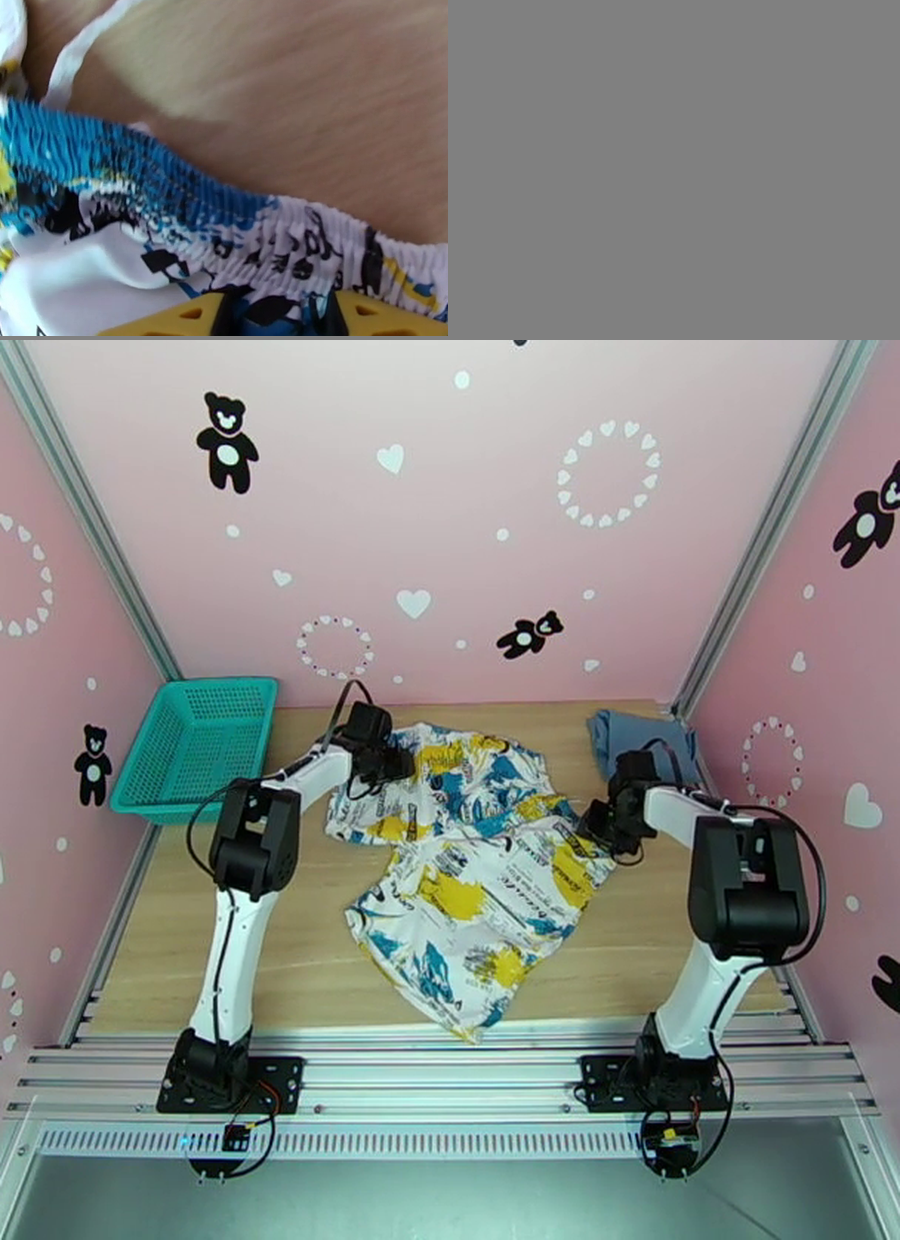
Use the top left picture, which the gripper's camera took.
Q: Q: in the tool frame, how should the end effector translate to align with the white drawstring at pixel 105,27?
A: Approximately 5.2 centimeters left and 6.8 centimeters up.
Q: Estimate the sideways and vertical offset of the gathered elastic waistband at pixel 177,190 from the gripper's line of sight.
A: That's 2.7 centimeters left and 3.1 centimeters up.
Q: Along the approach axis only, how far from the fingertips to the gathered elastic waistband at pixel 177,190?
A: Something like 1.3 centimeters.
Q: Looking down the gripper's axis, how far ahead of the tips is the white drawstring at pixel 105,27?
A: Around 3.9 centimeters forward.
